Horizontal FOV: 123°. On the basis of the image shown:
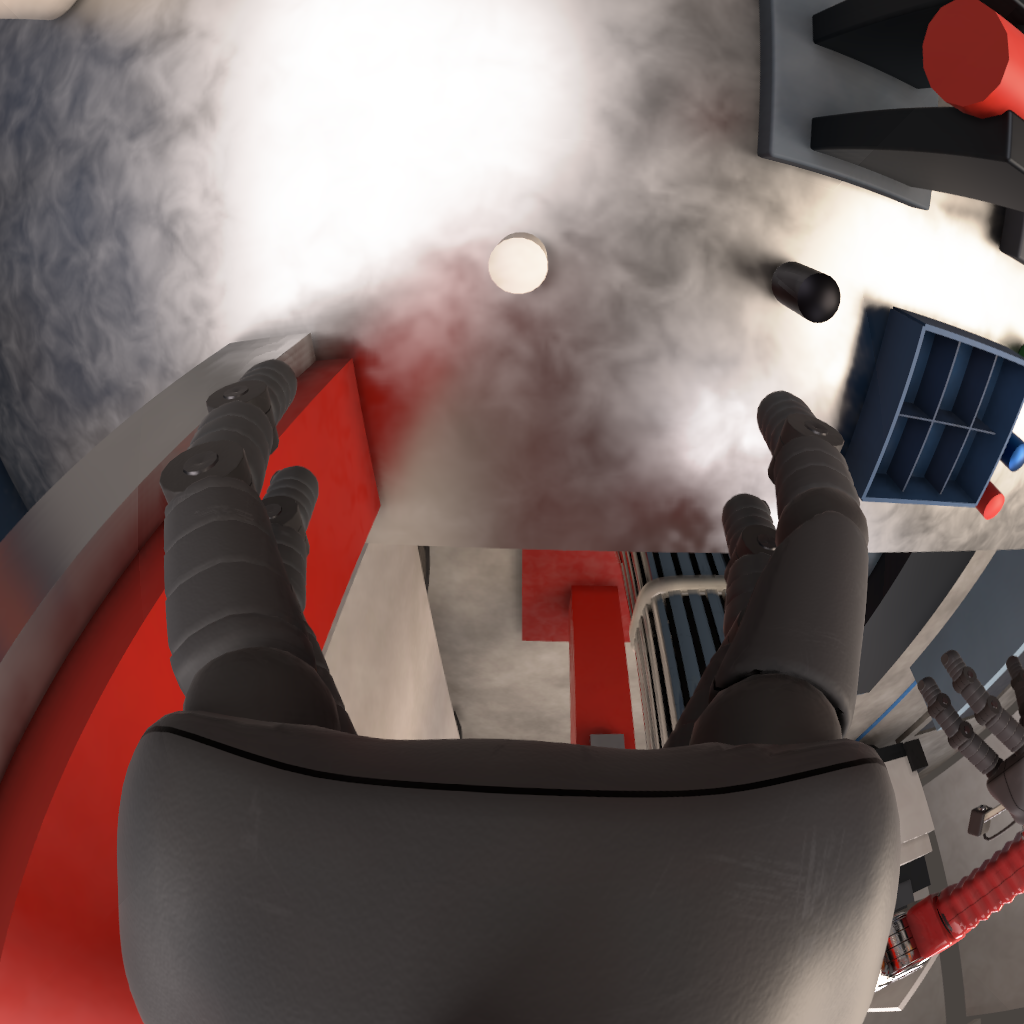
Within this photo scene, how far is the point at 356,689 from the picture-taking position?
93.1cm

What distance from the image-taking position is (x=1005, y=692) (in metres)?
2.670

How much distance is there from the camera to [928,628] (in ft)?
6.734

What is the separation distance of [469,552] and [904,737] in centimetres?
443.0

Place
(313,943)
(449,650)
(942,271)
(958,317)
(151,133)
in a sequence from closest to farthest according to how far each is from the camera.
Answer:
(313,943) → (151,133) → (942,271) → (958,317) → (449,650)

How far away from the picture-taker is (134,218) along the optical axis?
0.319m

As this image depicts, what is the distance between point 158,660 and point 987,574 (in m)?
1.920

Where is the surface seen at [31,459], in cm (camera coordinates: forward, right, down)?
(52.2, -83.4, -9.1)

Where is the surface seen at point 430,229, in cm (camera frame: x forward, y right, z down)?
(34.9, -6.9, -23.8)

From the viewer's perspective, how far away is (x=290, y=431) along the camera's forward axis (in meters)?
0.320

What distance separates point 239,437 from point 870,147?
0.374 m

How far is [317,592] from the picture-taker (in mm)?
372

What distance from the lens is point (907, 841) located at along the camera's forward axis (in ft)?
6.912

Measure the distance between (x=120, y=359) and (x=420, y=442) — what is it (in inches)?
15.86

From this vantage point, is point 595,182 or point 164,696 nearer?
point 164,696

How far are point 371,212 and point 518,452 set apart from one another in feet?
0.897

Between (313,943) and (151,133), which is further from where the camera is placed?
(151,133)

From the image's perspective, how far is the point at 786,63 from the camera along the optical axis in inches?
8.05

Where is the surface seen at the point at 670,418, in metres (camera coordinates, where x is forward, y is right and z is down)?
(0.447, 0.157, -0.092)

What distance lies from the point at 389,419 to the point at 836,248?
471 millimetres

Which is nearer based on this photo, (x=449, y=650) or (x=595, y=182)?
(x=595, y=182)

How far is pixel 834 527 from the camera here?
0.066m

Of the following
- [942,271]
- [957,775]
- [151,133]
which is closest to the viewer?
[151,133]
